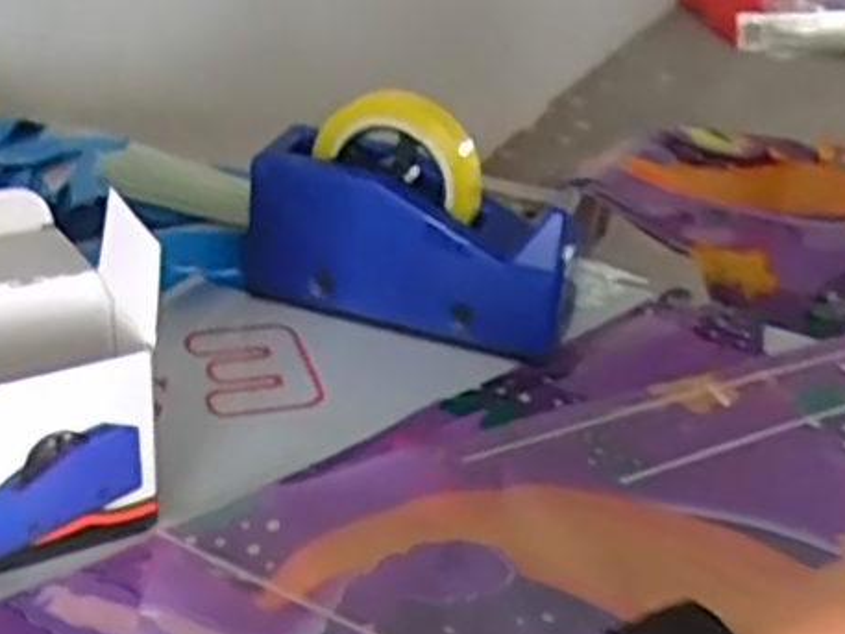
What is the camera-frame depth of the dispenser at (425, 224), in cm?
68.7
